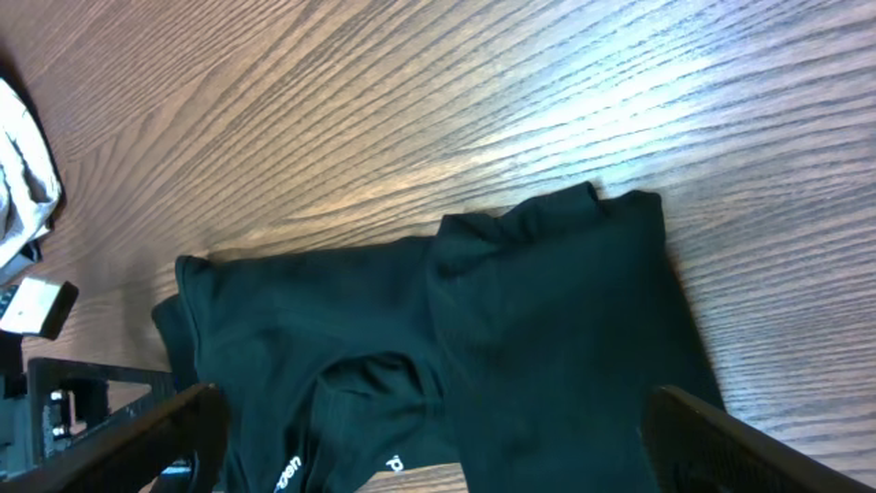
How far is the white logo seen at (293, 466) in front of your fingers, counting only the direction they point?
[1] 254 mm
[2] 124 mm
2
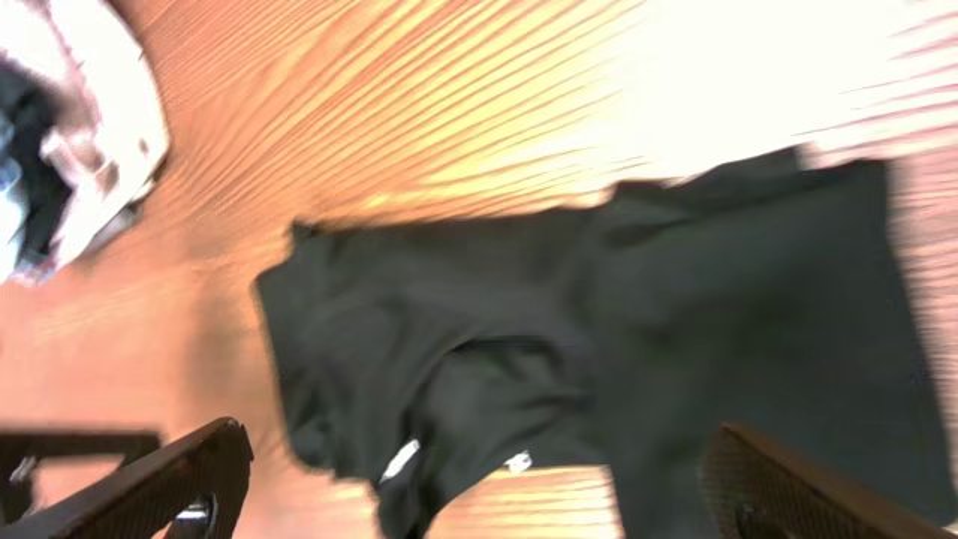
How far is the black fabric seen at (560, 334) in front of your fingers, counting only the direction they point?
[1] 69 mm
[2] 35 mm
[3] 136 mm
3
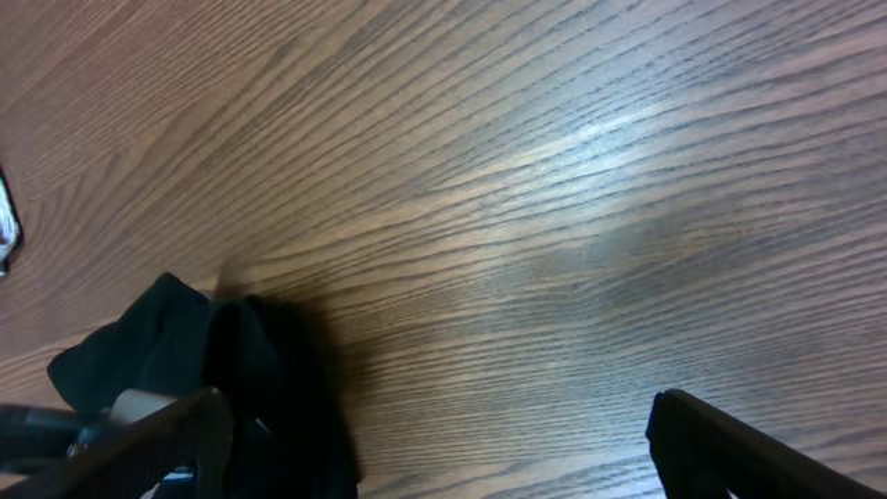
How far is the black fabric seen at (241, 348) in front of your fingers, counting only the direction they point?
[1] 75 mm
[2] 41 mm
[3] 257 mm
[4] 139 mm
4
